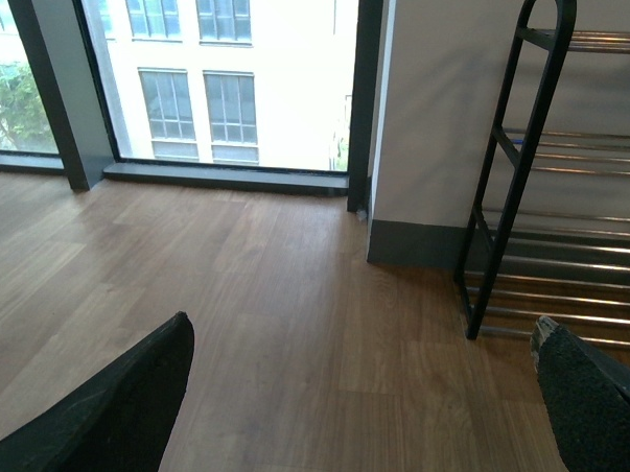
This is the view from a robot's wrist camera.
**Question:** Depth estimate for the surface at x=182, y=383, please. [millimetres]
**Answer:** 93

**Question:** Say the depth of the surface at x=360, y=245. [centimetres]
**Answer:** 105.0

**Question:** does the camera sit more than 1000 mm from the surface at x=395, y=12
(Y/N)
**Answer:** N

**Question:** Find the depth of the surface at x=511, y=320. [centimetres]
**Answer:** 83.2

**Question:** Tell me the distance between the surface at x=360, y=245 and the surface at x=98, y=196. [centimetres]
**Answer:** 85.8

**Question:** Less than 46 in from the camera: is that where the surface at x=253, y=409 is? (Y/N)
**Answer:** Y

